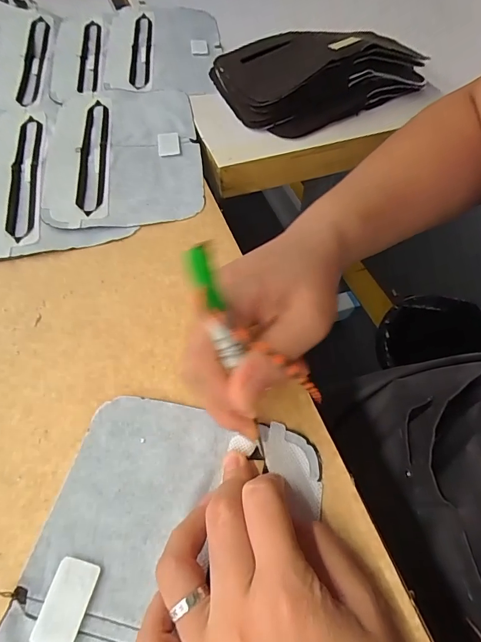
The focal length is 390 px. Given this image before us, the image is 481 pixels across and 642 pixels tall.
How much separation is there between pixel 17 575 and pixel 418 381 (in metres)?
0.368

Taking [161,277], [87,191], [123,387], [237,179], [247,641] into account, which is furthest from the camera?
[237,179]

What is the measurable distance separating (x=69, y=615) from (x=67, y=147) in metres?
0.347

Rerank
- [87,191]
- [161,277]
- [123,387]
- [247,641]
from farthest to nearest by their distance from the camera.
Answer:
[87,191], [161,277], [123,387], [247,641]

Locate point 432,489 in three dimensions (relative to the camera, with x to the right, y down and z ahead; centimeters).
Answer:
(14.4, 12.6, 29.5)

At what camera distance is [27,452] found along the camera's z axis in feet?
0.709

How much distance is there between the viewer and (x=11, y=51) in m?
0.434

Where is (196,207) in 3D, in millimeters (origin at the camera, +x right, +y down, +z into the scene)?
(-36, -92, 319)

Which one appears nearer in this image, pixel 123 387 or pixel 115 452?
pixel 115 452

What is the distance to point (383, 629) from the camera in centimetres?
14.8

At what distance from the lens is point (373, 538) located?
190 mm

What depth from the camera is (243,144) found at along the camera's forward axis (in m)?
0.366

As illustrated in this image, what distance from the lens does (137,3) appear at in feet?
1.703

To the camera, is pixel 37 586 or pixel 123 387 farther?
pixel 123 387

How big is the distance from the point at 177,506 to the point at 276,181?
0.301 meters

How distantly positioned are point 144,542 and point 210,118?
366mm

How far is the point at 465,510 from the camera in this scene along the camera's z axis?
0.274 meters

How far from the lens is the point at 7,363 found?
24.6 centimetres

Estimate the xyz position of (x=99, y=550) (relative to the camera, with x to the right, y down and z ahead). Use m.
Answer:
(-0.068, 0.110, 0.188)

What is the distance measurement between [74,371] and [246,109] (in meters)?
0.282

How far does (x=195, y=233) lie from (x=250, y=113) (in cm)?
14.8

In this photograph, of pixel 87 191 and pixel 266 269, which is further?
pixel 87 191

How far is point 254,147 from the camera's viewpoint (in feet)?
1.188
